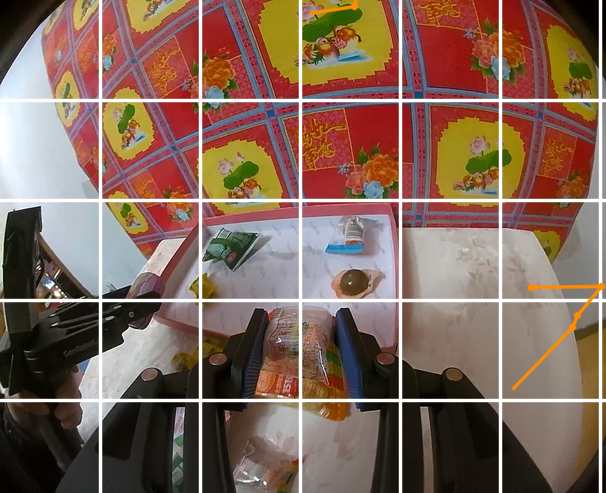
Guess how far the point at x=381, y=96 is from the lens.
17.2cm or so.
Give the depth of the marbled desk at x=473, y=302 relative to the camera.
Looks like 17.3cm.
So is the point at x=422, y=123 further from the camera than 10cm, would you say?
yep
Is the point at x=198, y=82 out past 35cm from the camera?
nope
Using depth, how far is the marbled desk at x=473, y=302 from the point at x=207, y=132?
34.1cm or so.
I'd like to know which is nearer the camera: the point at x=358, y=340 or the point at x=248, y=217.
The point at x=358, y=340.
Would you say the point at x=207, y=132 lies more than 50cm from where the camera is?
nope
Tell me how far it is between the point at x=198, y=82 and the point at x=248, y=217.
I'd say 19.6cm.
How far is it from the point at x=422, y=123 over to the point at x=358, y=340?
20.8cm
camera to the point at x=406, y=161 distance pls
About 21.5cm from the camera.
